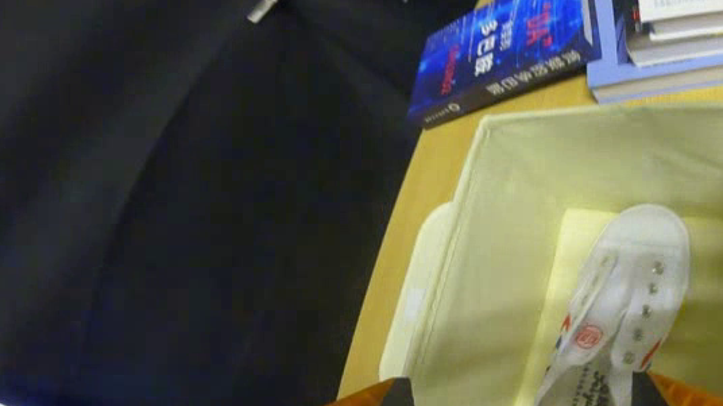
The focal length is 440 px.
How far away from the viewer does pixel column 394, row 146 sit? Reply in plain English.
Looks like 940 millimetres.
Need the closer of pixel column 347, row 66 and the cream fabric storage box near column 513, row 178 to the camera. Reply in plain English.
The cream fabric storage box near column 513, row 178 is nearer the lens.
Say the depth of pixel column 699, row 329. Reply in plain English.
The camera is 241 millimetres from pixel column 699, row 329.
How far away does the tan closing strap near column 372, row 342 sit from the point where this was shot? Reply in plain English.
I can't spot any tan closing strap.
